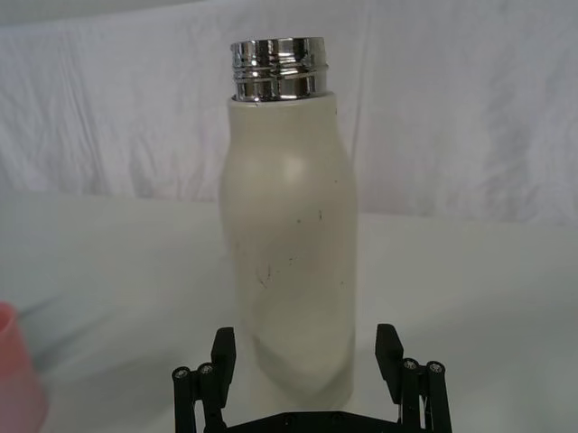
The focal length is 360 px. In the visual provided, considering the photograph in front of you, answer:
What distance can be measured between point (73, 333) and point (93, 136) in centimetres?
47.6

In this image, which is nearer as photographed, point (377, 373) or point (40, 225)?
point (377, 373)

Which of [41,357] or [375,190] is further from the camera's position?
[375,190]

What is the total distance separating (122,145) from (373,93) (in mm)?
470

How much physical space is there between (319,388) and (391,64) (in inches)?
16.88

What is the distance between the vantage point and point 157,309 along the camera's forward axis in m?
0.356

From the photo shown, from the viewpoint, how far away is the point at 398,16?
44.7 centimetres

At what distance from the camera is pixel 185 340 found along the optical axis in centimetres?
31.2

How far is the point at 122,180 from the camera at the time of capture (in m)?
0.707

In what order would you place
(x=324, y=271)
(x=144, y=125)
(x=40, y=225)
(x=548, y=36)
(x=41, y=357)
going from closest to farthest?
1. (x=324, y=271)
2. (x=41, y=357)
3. (x=548, y=36)
4. (x=40, y=225)
5. (x=144, y=125)

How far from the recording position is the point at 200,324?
0.332m

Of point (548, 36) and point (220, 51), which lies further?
point (220, 51)

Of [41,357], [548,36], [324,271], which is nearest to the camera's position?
[324,271]

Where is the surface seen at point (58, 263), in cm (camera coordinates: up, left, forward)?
(-5.4, 30.2, 45.5)

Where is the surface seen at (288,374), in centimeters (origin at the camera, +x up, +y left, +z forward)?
(-7.9, 0.2, 18.4)

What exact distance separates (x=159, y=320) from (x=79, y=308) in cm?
9.8

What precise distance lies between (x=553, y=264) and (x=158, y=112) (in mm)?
614

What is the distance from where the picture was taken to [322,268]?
0.525ft

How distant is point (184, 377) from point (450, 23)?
48.9 centimetres

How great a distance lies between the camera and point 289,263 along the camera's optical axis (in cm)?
15.5

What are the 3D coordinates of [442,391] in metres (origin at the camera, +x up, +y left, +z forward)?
(-0.066, -0.059, 0.138)

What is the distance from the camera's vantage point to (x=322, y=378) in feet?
0.618

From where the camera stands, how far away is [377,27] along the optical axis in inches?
18.03
